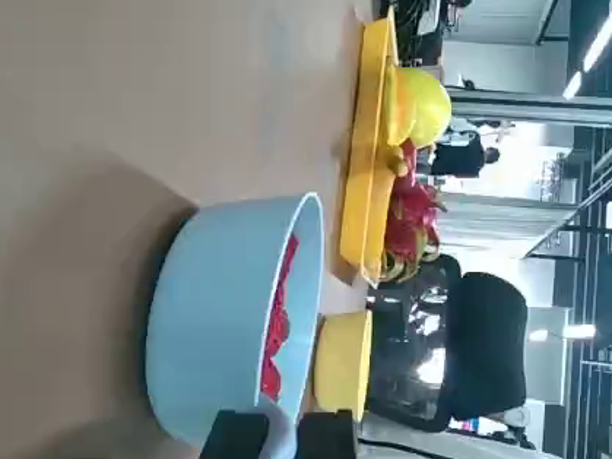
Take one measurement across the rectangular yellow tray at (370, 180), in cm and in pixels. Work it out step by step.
True size ≈ 31.6 cm
Edges: (359, 271), (390, 12)
Size in the image = √((390 − 359)² + (271 − 12)²) = 261 px
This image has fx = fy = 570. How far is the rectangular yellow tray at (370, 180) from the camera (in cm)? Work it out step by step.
Distance = focal length × true size ÷ size in the image = 570 × 31.6 ÷ 261 = 69.0 cm
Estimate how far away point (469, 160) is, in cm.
592.7
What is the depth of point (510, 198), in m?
6.317
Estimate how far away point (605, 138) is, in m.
6.029
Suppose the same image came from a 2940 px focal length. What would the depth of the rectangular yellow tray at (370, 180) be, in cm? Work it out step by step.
Distance = focal length × true size ÷ size in the image = 2940 × 31.6 ÷ 261 = 356.0 cm
